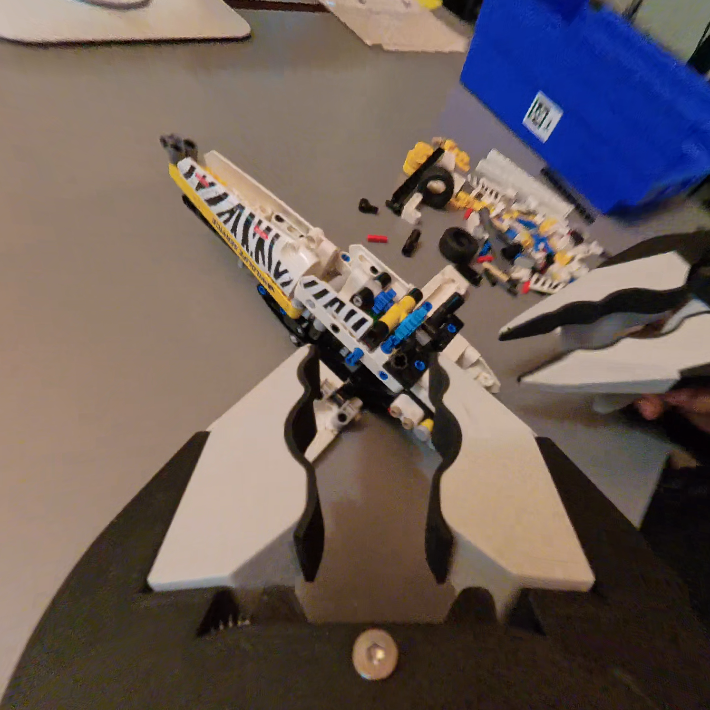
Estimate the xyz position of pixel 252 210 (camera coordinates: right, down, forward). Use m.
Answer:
(-0.047, -0.066, 0.193)

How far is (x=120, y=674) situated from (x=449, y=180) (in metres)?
0.35

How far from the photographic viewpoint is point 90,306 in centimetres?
20.7

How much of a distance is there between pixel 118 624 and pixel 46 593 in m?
0.12

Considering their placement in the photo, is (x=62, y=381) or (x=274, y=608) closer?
(x=274, y=608)

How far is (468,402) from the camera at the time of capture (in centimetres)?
10.3

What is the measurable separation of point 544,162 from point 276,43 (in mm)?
319

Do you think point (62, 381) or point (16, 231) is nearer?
point (62, 381)

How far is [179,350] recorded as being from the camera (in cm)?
20.6

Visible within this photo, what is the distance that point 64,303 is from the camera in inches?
8.08

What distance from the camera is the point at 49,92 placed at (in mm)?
291

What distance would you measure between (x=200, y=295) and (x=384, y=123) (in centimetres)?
28.9

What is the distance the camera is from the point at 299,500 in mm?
74

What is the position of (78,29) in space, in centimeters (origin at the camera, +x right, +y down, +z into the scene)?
(-20.7, -24.3, 33.5)

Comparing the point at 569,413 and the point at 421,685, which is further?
the point at 569,413

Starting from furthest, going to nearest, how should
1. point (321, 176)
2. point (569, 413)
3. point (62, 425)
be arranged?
point (321, 176) → point (569, 413) → point (62, 425)

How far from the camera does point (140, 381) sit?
0.19 metres

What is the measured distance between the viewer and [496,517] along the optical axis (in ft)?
0.22

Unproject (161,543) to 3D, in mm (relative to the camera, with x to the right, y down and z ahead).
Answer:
(-34, 34, 67)

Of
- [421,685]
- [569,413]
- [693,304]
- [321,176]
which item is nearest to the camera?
[421,685]

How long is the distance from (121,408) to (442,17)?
76.7cm

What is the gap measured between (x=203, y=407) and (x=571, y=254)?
0.34m

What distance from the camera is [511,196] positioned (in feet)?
1.26
